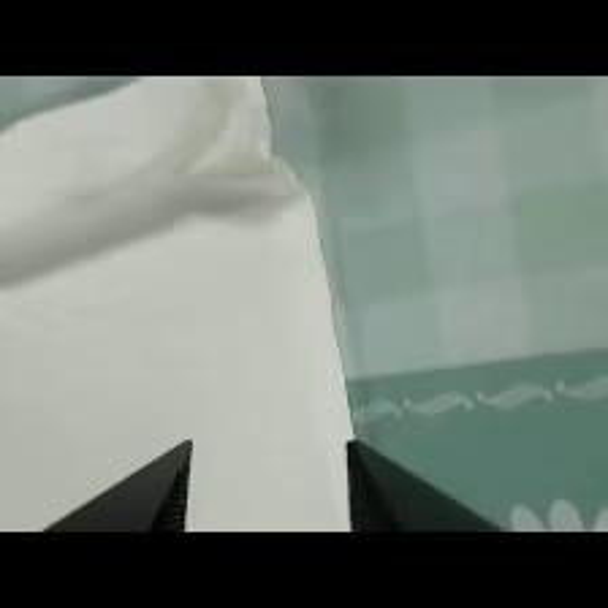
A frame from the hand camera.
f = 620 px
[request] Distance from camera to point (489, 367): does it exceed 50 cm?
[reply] no
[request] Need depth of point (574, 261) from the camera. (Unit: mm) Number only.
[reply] 286
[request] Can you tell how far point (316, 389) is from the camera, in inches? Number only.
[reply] 13.6
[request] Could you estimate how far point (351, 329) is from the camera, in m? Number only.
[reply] 0.333
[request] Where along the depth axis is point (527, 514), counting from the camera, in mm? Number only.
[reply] 307
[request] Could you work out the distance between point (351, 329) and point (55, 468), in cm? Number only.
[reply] 23.3
